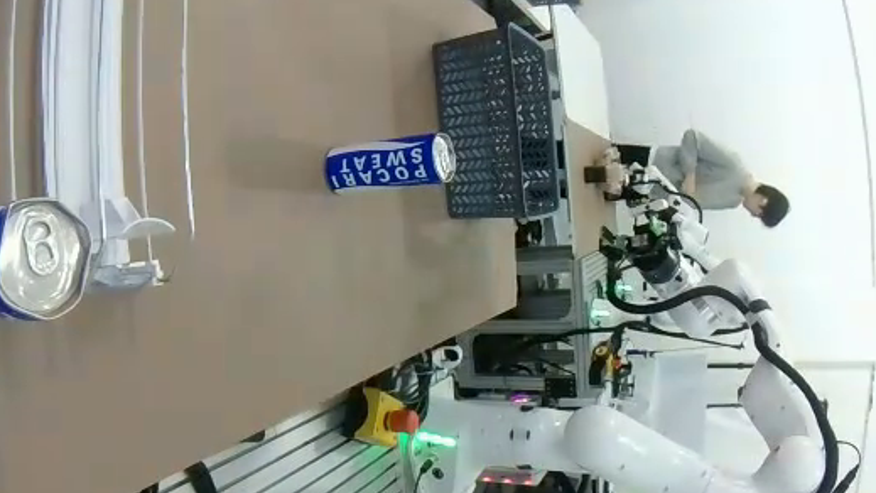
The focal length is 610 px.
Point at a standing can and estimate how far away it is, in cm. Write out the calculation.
Position in the image: (389, 161)
Edges: (324, 168), (455, 157)
Size in the image = √((455 − 324)² + (168 − 157)²) = 131 px
True size ≈ 14.1 cm
Depth = focal length × true size ÷ size in the image = 610 × 14.1 ÷ 131 = 65.7 cm
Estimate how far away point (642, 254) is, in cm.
106.1
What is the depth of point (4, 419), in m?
0.329
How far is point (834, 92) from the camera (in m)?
3.241
